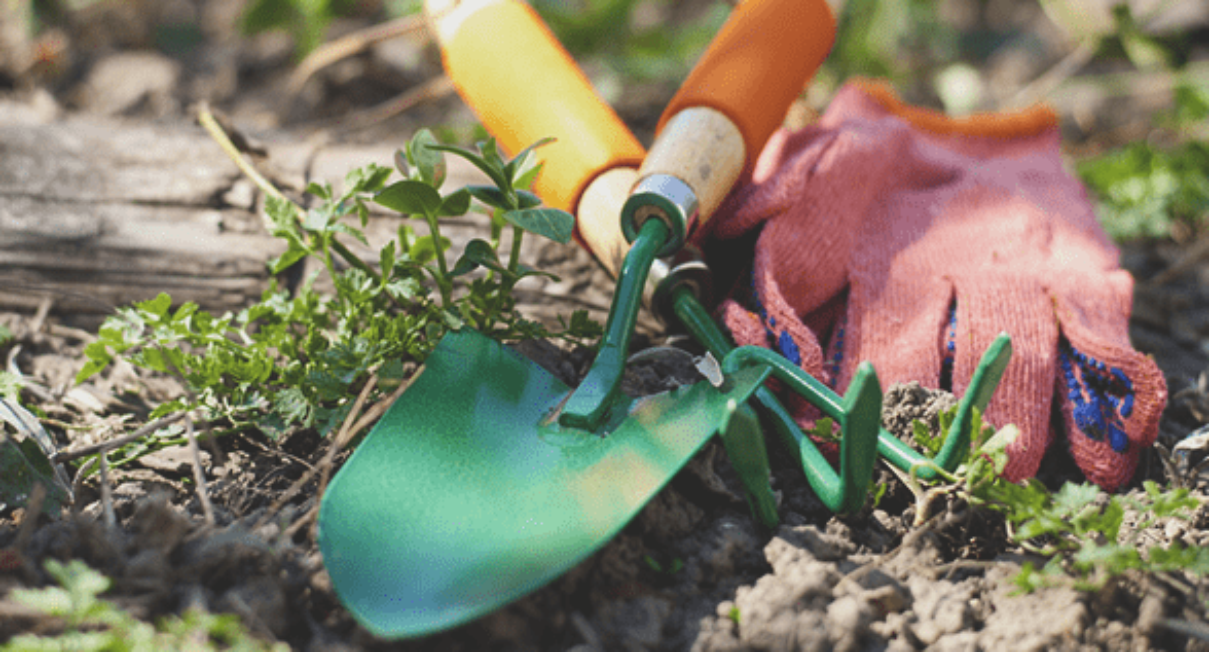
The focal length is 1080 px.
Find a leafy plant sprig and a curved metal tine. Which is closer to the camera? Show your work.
Leafy plant sprig: pixel (364, 303), depth ≈ 35.7 cm
Curved metal tine: pixel (850, 418), depth ≈ 29.3 cm
Depths: 29.3 < 35.7
Closer to the camera: curved metal tine
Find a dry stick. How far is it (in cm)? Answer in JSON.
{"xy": [276, 192], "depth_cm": 44.1}
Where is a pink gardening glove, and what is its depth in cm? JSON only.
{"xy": [948, 272], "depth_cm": 40.4}
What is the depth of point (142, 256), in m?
0.43
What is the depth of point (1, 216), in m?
0.43
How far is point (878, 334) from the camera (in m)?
0.39
